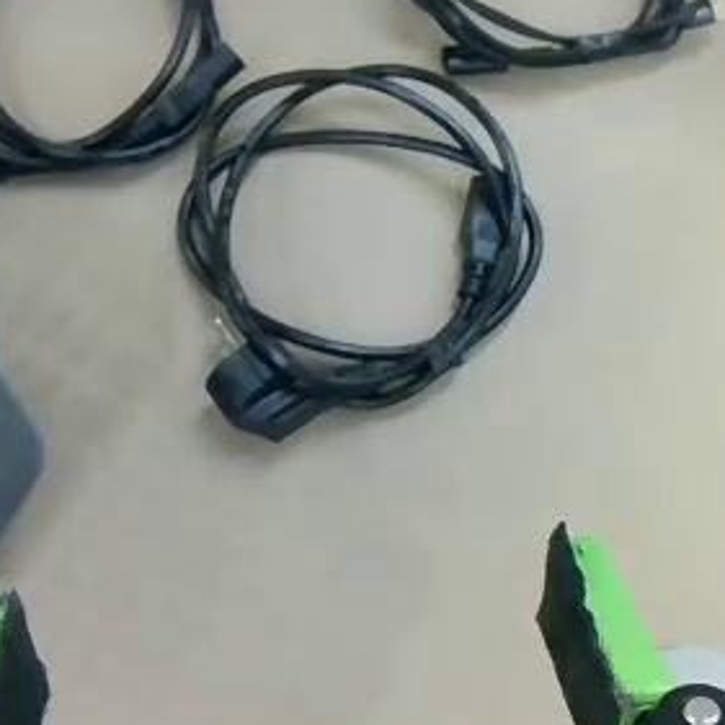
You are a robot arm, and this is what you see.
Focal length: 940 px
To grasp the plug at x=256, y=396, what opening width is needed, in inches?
roughly 1.1 in
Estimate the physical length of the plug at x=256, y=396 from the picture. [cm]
Approximately 4.2 cm.
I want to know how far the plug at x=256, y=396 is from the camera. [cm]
I'd say 36.9 cm.
